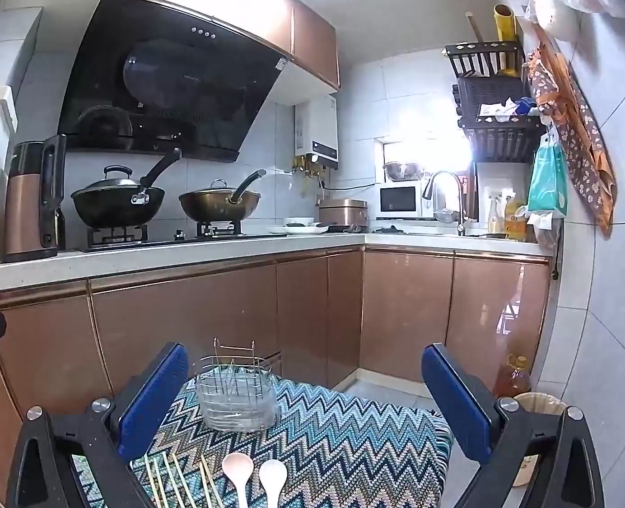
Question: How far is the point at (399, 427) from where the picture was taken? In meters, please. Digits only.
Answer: 0.441

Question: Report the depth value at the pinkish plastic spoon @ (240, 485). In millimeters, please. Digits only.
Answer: 295

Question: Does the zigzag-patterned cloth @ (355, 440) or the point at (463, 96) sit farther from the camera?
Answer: point at (463, 96)

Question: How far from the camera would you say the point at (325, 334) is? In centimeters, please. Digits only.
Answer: 112.4

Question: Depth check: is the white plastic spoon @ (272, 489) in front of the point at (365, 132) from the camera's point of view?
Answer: yes

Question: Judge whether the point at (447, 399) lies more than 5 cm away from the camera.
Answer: yes

